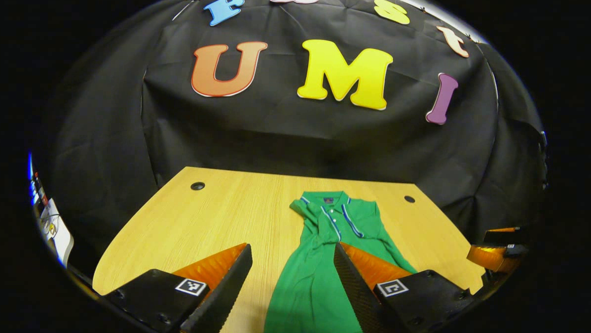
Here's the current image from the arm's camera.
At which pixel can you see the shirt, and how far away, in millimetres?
(x=325, y=265), 249 mm
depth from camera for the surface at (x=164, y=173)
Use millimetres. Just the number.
590
